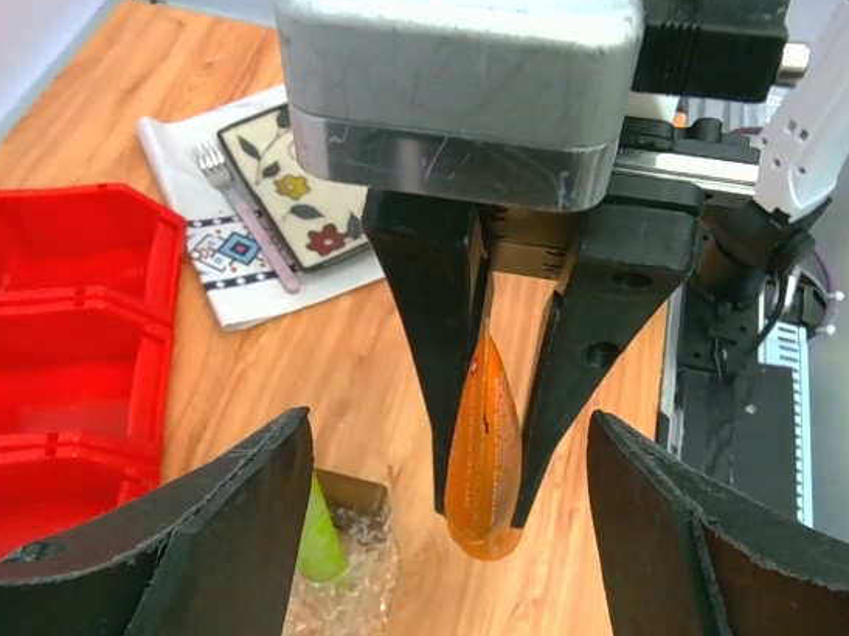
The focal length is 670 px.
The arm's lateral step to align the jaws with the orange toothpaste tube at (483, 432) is 0.8 centimetres right.
